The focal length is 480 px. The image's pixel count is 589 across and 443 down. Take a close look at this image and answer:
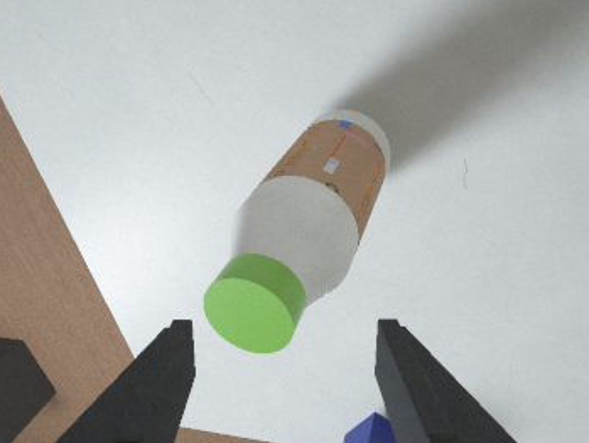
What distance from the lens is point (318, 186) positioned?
17.0 centimetres

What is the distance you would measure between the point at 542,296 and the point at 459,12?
150 mm

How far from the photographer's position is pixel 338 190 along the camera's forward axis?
17.4 centimetres

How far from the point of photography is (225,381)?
382mm

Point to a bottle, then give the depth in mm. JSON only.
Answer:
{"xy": [297, 230], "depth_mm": 155}

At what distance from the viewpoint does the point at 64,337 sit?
2.104m

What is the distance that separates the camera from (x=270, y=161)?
0.263 meters

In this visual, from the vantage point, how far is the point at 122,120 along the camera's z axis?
282 millimetres

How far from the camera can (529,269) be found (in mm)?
246

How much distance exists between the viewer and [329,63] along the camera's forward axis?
22.6cm

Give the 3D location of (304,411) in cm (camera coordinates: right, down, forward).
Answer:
(0.8, 15.0, 36.9)

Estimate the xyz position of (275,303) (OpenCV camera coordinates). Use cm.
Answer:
(-0.5, 2.4, 13.7)
